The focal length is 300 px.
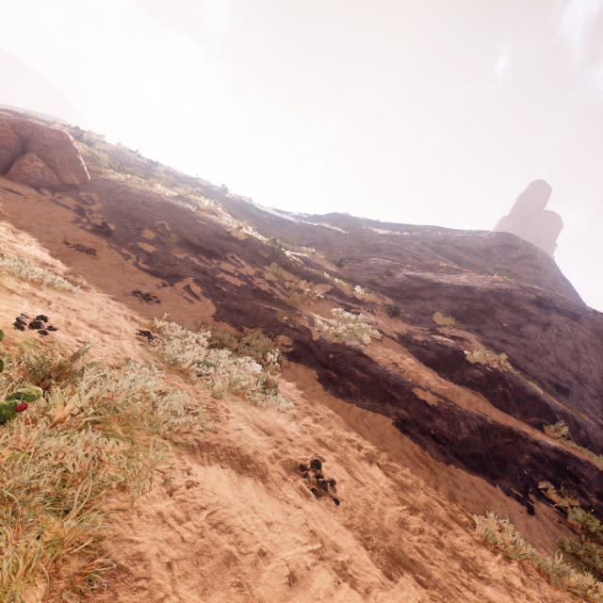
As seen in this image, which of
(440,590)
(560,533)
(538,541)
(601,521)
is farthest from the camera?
(601,521)

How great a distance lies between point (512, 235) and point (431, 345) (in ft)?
105

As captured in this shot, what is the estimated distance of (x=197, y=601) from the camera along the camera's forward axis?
1.62 metres

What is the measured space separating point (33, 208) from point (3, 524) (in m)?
10.9

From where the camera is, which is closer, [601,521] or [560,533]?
[560,533]

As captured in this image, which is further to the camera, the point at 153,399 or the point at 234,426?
the point at 234,426

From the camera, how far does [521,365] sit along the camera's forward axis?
12.0 m

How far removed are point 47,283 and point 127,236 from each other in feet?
18.9

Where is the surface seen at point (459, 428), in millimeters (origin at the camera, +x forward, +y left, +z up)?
(6719, -3517, -2824)

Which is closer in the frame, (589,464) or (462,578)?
(462,578)

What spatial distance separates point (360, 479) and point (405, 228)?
37.0 metres

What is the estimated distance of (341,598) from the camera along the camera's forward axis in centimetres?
209

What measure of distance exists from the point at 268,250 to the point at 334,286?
11.0 ft

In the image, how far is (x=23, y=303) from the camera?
3902 mm

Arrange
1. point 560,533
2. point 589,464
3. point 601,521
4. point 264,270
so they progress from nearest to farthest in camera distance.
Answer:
point 560,533 → point 601,521 → point 589,464 → point 264,270

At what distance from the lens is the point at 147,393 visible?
336 cm

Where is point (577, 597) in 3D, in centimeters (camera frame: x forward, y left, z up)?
(384, -351, -377)

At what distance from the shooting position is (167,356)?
15.1 ft

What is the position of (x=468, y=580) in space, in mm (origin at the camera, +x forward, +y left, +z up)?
(3111, -1726, -2883)

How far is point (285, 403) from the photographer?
4.83 meters

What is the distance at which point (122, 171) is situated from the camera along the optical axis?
17391 mm

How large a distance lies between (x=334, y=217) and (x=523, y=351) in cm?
2721

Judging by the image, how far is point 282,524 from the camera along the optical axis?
2.53 m
